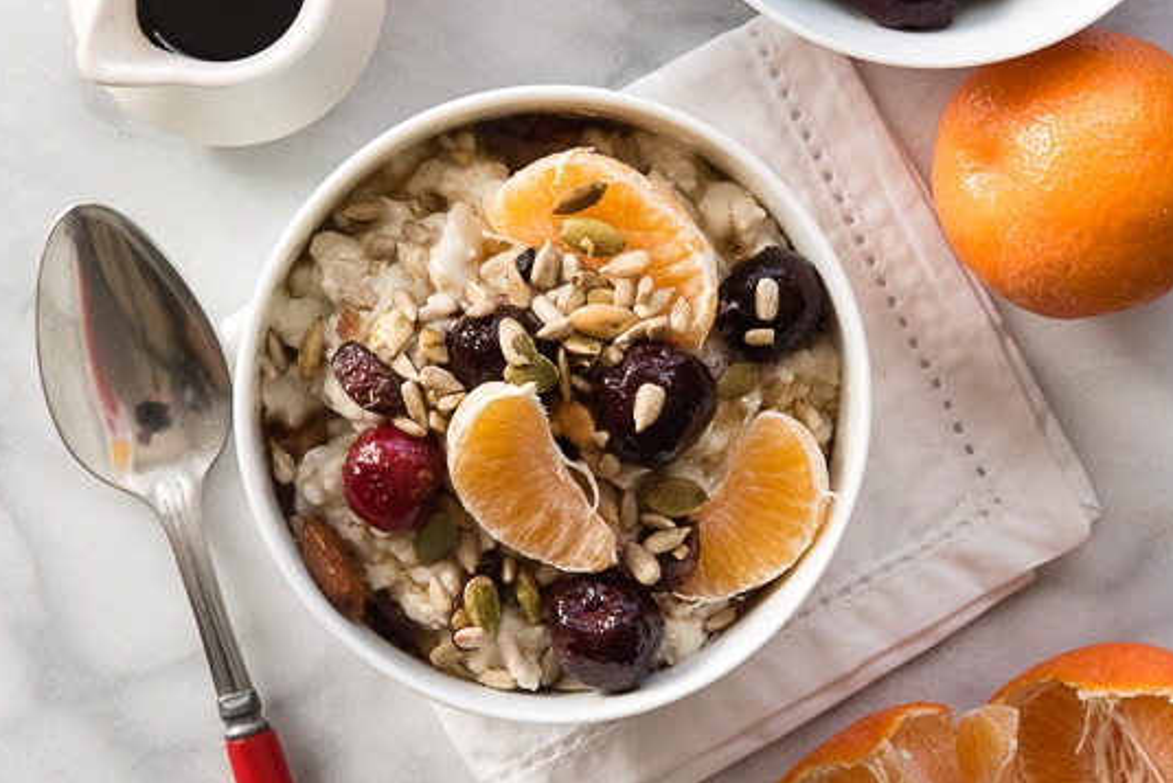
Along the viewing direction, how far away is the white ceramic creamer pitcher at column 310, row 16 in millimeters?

516 millimeters

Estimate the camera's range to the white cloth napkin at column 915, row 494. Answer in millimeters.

571 millimeters

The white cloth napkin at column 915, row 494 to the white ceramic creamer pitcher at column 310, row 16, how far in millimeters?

167 millimeters

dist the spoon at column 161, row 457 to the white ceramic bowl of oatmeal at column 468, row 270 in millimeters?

89 millimeters

